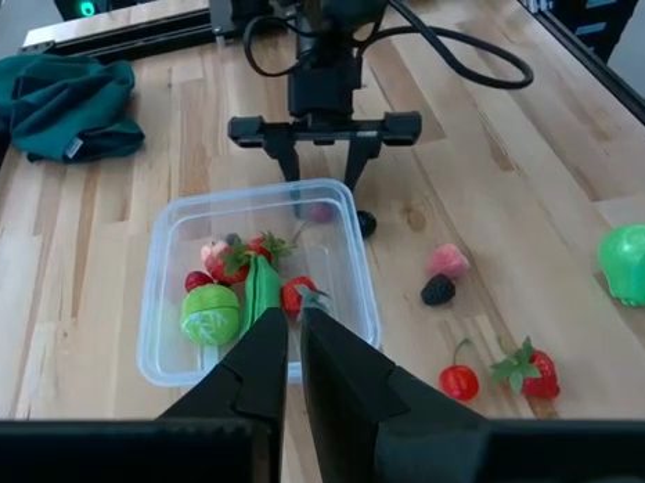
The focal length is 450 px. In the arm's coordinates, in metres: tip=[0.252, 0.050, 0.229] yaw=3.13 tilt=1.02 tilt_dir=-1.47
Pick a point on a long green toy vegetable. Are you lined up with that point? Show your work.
Long green toy vegetable: pixel (263, 278)
Going straight down, the gripper lands: below the picture
Offset right in the picture ≈ -0.049 m
Offset up in the picture ≈ 0.172 m
Picture right, in the arm's axes = (cos(yaw), sin(yaw)) = (cos(3.13), sin(3.13)) = (-1.000, 0.012)
Picture up, in the arm's axes = (-sin(yaw), cos(yaw)) = (-0.012, -1.000)
Move = offset right · picture right + offset up · picture up = -0.049 · (-1.000, 0.012) + 0.172 · (-0.012, -1.000) = (0.047, -0.173) m
Target = tip + move = (0.252, 0.050) + (0.047, -0.173) = (0.299, -0.123) m
Distance to move = √(0.047² + (-0.173)²) = 0.179 m
Lined up (within 0.02 m)? 0.179 ≥ 0.02, so no
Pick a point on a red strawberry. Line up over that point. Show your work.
Red strawberry: pixel (226, 265)
Going straight down, the gripper lands: below the picture
Offset right in the picture ≈ -0.083 m
Offset up in the picture ≈ 0.192 m
Picture right, in the arm's axes = (cos(yaw), sin(yaw)) = (cos(3.13), sin(3.13)) = (-1.000, 0.012)
Picture up, in the arm's axes = (-sin(yaw), cos(yaw)) = (-0.012, -1.000)
Move = offset right · picture right + offset up · picture up = -0.083 · (-1.000, 0.012) + 0.192 · (-0.012, -1.000) = (0.081, -0.193) m
Target = tip + move = (0.252, 0.050) + (0.081, -0.193) = (0.333, -0.143) m
Distance to move = √(0.081² + (-0.193)²) = 0.209 m
Lined up to begin with (within 0.02 m)? 0.209 ≥ 0.02, so no
